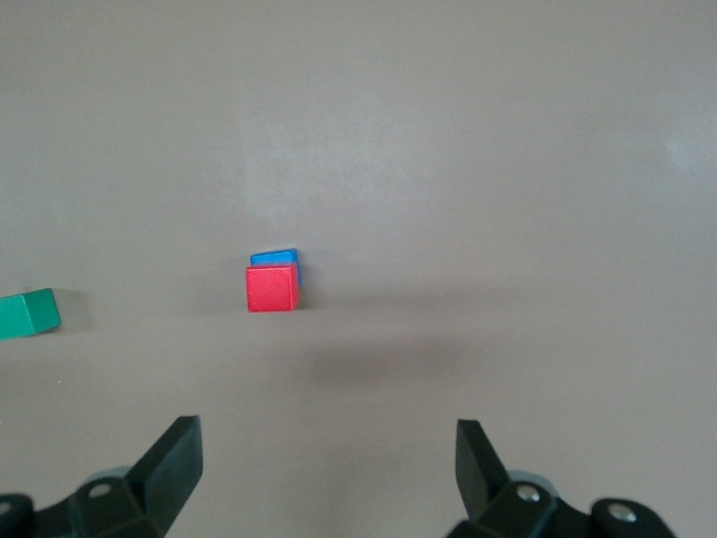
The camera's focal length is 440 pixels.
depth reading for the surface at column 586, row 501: 23.9 in.
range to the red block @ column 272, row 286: 18.2 in.
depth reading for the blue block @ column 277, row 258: 20.2 in.
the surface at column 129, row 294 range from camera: 22.0 in.
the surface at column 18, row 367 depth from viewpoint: 22.3 in.
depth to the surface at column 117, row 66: 20.7 in.
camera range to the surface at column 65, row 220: 21.5 in.
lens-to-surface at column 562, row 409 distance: 23.2 in.
